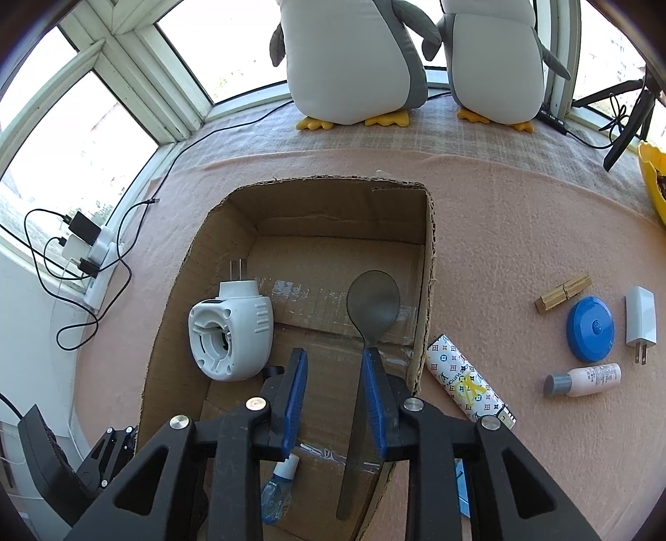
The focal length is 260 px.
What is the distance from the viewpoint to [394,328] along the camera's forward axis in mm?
166

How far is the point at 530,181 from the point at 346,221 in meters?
0.19

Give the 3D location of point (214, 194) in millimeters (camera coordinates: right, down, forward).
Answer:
(-159, -126, 299)

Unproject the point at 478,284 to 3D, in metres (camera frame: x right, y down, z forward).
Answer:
(0.104, -0.003, 0.165)

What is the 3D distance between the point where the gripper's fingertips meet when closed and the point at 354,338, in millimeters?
45

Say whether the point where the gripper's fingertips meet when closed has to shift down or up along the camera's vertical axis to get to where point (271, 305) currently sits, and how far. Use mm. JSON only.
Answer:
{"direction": "up", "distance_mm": 25}

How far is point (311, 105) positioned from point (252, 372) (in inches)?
12.06

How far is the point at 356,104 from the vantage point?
24.5cm

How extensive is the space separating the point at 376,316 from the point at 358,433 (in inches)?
3.08

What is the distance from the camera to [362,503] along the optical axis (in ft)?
0.41

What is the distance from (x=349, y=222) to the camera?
188 millimetres

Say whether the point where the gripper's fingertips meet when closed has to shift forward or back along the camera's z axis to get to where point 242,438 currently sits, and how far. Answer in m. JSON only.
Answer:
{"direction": "back", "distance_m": 0.069}

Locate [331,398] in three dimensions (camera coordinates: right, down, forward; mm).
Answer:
(-2, 73, 161)

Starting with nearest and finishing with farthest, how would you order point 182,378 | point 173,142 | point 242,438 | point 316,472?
point 242,438 < point 316,472 < point 182,378 < point 173,142

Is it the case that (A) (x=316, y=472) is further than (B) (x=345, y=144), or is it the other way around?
(B) (x=345, y=144)

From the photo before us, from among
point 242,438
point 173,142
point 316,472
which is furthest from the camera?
point 173,142

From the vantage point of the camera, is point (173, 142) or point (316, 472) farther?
point (173, 142)

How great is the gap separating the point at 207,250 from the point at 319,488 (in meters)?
0.20

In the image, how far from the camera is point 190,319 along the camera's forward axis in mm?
155

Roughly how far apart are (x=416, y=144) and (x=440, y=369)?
22.8 centimetres

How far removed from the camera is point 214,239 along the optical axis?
19.2cm

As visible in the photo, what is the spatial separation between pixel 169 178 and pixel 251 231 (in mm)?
323

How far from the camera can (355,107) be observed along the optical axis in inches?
9.81

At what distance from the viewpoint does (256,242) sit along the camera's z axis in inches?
9.11

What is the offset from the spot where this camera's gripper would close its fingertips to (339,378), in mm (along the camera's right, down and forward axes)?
(2, 23, 35)

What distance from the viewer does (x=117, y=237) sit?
13.00 inches

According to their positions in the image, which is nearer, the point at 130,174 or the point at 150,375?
the point at 150,375
